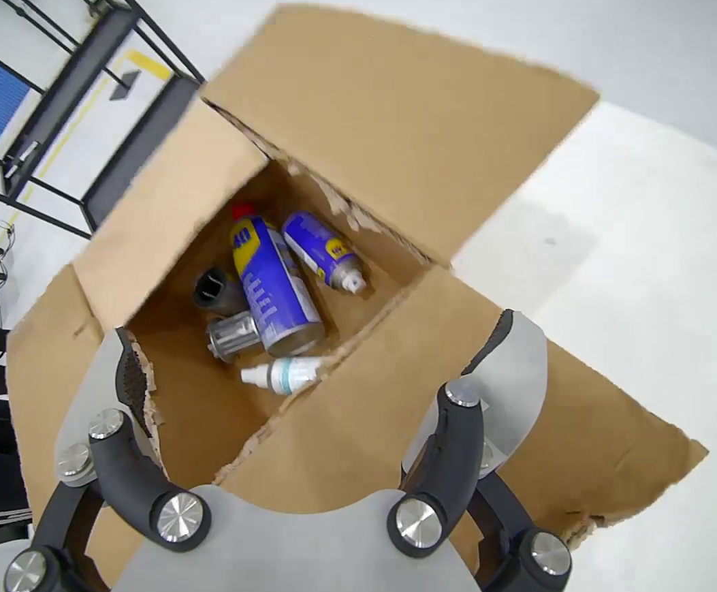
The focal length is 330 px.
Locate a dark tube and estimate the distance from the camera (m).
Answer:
(212,289), 0.359 m

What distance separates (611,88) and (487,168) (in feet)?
4.008

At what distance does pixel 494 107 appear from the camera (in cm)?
19.9

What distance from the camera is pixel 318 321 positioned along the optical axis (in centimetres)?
32.6

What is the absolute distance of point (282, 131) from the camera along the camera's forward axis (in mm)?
254

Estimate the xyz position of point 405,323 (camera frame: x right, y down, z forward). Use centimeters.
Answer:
(2.3, 1.7, 18.7)

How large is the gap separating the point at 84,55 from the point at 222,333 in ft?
4.546

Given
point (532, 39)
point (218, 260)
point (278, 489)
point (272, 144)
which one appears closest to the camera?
point (278, 489)

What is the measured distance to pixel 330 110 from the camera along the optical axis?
24.3cm

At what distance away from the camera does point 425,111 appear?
214 millimetres

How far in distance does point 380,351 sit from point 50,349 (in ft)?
1.071

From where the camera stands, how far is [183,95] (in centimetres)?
131.7

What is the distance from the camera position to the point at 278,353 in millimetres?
327

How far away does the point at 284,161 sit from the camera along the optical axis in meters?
0.259

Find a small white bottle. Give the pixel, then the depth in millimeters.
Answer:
[285, 373], 319 millimeters

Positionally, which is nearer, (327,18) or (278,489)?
(278,489)

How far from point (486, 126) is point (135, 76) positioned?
2937 mm

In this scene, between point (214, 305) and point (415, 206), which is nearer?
point (415, 206)

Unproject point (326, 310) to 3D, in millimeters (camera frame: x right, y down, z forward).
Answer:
(-43, 21, 368)
